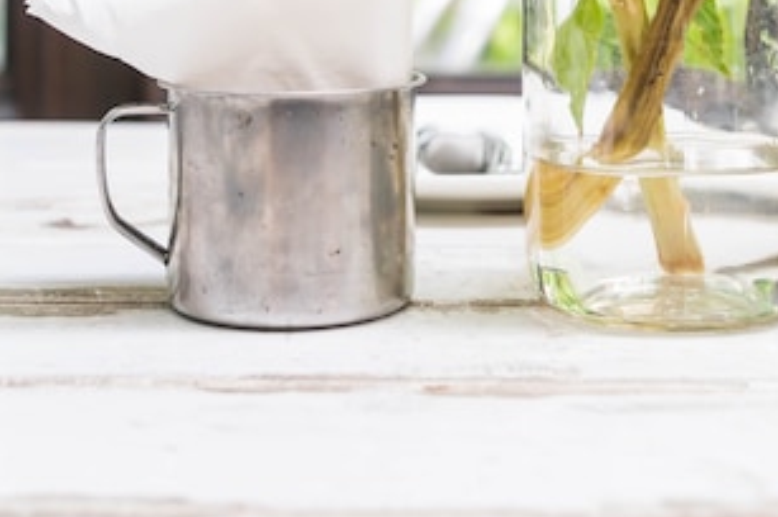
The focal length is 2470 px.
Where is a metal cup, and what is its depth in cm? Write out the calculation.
Location: (282, 204)
Edges: (100, 186), (414, 216)
Span in the image = √((414 − 100)² + (216 − 186)²) = 315 px
Physical span ≈ 10.0 cm
Depth = focal length × physical span / span in the image = 2470 × 10.0 / 315 = 78.4 cm
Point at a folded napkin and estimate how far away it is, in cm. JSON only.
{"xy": [234, 13], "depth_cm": 77.4}
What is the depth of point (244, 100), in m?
0.779
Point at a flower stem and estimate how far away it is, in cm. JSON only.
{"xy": [639, 117], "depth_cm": 78.5}
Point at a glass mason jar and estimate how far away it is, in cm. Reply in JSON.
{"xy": [670, 67], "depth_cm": 78.4}
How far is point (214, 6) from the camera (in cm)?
77.4
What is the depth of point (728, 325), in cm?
78.5
